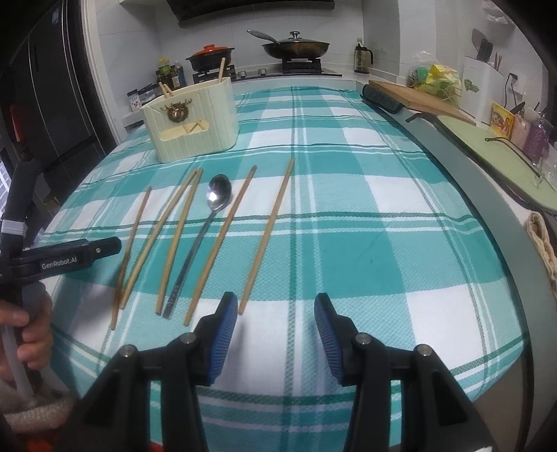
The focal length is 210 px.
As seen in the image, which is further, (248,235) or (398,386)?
(248,235)

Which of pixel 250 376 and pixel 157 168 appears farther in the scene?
pixel 157 168

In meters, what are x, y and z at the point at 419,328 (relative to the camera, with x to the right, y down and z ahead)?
(0.114, 0.069, 0.130)

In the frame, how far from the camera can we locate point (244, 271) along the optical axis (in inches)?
7.30

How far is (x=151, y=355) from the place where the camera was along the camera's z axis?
67 mm

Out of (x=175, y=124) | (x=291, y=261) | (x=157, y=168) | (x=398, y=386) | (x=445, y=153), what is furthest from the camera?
(x=157, y=168)

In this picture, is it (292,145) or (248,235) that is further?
(292,145)

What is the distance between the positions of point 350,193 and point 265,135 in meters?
0.226

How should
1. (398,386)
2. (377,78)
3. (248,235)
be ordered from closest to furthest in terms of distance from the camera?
(398,386), (248,235), (377,78)

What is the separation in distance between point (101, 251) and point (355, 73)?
124.8 centimetres

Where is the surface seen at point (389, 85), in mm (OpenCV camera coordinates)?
(343, -463, 442)

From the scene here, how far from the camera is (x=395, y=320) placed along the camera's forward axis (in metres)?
0.139

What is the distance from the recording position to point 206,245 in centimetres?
20.8

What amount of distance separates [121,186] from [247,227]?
30.1 centimetres

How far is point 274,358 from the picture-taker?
133 mm

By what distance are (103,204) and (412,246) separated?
477 mm

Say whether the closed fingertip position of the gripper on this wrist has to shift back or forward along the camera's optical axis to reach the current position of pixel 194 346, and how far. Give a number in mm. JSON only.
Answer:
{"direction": "back", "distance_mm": 56}

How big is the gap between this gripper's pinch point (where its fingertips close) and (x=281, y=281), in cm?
4.7

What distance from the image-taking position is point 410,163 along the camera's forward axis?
0.919 feet

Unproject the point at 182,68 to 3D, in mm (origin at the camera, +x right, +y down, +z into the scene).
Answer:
(-577, -1081, 923)

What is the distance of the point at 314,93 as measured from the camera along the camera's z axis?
0.599m

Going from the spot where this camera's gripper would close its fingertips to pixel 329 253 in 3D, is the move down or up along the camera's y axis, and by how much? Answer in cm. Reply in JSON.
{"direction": "up", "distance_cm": 2.4}

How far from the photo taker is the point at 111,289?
180 millimetres

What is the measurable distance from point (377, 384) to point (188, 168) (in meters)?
0.361

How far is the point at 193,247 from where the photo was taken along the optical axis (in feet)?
0.684

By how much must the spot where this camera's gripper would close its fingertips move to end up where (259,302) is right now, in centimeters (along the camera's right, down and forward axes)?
(-1.3, 1.3, 3.5)

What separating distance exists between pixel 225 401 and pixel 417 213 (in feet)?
0.865
